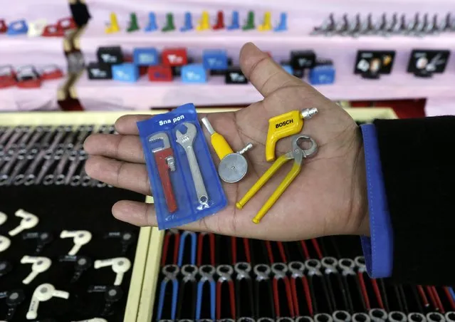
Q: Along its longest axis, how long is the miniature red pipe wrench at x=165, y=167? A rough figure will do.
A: 6 cm
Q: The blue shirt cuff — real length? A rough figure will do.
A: 10 cm
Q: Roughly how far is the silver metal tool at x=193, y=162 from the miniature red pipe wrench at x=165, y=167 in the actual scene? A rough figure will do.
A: 2 cm
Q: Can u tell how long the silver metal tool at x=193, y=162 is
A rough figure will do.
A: 6 cm
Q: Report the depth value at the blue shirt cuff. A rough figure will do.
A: 39 cm
